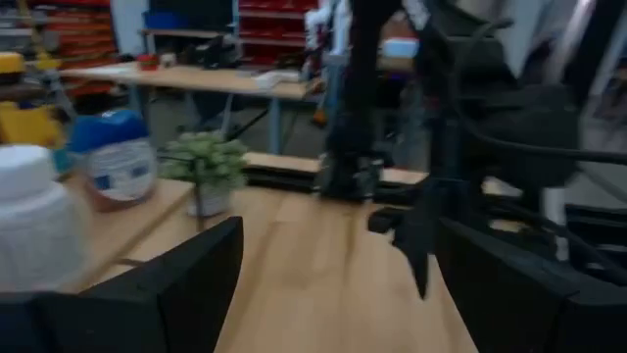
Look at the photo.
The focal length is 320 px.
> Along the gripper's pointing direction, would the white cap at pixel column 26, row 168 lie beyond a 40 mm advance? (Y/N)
Y.
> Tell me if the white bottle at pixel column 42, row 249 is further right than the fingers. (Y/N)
N.
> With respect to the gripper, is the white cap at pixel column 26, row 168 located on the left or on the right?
Left.
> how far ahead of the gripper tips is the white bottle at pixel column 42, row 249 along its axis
8.2 cm.
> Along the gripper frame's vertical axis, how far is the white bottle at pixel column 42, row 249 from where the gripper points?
Down: 5.9 cm.
